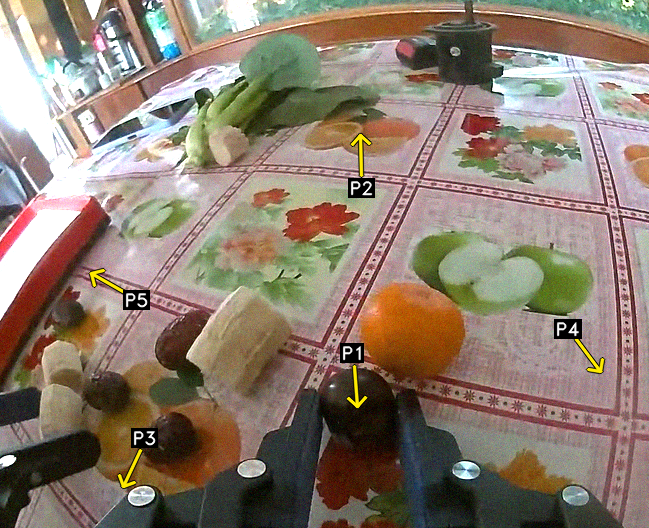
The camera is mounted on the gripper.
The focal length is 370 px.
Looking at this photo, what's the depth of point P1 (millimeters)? About 105mm.
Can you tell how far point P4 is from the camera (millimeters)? About 103mm.
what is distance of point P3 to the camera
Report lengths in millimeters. About 121mm.
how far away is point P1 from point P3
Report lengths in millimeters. About 115mm.
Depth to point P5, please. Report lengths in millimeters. About 235mm.
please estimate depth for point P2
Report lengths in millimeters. About 264mm.
